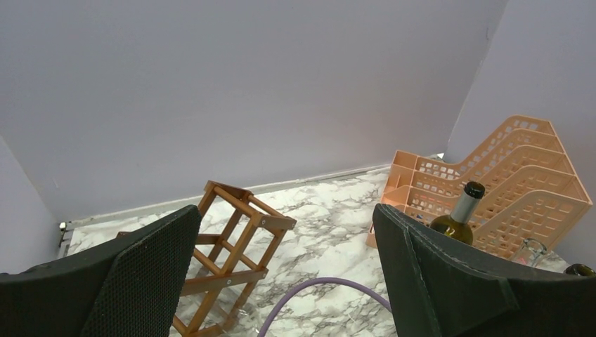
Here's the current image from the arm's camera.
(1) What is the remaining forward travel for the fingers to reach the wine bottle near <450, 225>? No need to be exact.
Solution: 0.17 m
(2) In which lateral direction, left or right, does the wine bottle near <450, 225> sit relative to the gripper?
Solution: Right
